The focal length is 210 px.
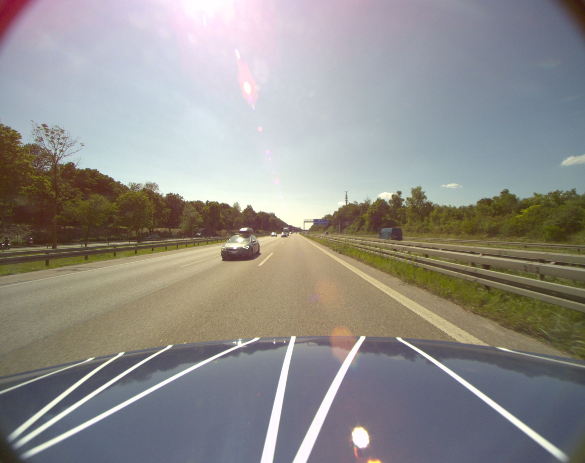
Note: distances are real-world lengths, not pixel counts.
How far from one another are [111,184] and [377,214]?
8200 centimetres

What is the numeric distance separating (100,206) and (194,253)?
13257mm

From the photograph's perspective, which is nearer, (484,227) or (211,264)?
(211,264)

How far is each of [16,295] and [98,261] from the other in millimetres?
8091

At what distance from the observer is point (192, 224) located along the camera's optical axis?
48331 mm

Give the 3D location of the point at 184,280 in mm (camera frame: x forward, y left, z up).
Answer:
(7446, 3939, -1679)

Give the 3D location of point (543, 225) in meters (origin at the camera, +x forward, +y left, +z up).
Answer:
(26.24, -31.95, 1.11)

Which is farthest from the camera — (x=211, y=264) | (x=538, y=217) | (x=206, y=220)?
(x=206, y=220)

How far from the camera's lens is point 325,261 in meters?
10.9

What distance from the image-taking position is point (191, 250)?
794 inches

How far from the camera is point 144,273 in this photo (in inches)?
354

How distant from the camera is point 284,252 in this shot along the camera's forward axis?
53.6ft

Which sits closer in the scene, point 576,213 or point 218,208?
point 576,213

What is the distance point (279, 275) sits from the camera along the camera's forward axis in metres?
7.80

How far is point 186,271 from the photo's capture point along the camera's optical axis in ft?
29.8

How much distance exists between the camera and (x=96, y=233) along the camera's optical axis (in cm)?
5382

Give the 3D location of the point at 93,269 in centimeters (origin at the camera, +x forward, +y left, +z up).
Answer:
(1059, 1030, -182)

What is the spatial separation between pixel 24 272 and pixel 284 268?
12036 millimetres

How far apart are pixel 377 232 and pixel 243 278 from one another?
2697 inches

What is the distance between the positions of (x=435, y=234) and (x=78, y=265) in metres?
55.5

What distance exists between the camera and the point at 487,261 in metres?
6.97

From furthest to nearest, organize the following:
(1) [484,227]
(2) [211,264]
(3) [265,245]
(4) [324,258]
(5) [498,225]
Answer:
1. (1) [484,227]
2. (5) [498,225]
3. (3) [265,245]
4. (4) [324,258]
5. (2) [211,264]

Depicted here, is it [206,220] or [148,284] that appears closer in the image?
[148,284]
